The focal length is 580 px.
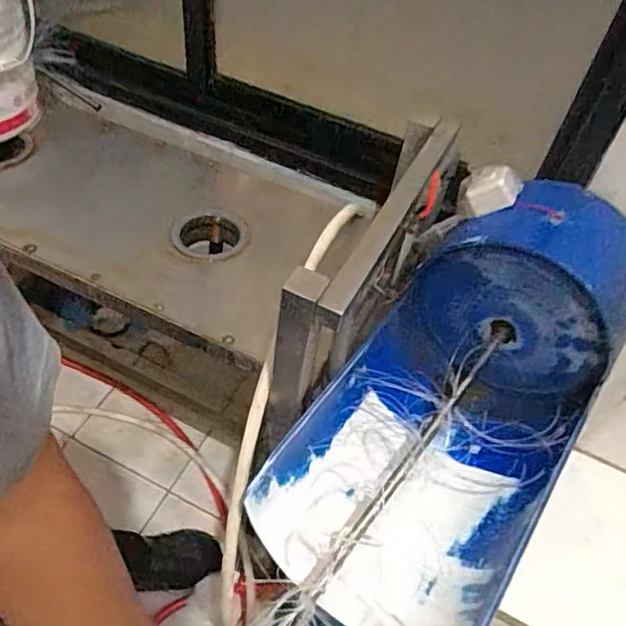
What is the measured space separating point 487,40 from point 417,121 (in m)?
0.301

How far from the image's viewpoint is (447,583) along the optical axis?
2.340 ft

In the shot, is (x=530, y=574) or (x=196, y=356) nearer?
(x=530, y=574)

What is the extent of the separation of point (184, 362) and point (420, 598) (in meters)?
1.018

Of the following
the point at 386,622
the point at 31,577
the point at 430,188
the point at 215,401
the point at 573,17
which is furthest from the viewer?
the point at 215,401

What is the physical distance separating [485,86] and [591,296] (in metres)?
0.604

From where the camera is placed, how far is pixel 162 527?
1324 millimetres

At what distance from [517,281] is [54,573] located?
2.137 feet

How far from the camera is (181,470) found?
140.4 cm

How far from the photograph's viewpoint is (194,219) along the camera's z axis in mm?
959

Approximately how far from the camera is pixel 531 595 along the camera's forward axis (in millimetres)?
1032

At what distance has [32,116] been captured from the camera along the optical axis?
3.346 feet

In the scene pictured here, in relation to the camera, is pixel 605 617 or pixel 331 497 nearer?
pixel 331 497

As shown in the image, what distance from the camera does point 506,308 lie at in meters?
0.831

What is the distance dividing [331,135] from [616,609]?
99.5 centimetres

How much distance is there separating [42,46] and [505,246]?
3.265ft

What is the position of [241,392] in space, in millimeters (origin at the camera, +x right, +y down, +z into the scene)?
(-193, 214, 1532)

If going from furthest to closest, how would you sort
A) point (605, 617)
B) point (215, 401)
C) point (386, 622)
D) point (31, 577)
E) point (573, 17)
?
point (215, 401)
point (605, 617)
point (573, 17)
point (386, 622)
point (31, 577)

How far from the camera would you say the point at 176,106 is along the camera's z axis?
3.791 feet

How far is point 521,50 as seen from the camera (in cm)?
102.5

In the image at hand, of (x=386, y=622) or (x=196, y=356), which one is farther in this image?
(x=196, y=356)

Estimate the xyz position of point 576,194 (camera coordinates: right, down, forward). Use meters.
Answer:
(0.370, -0.166, 0.826)

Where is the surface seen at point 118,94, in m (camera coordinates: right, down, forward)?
(-0.398, -0.448, 1.171)
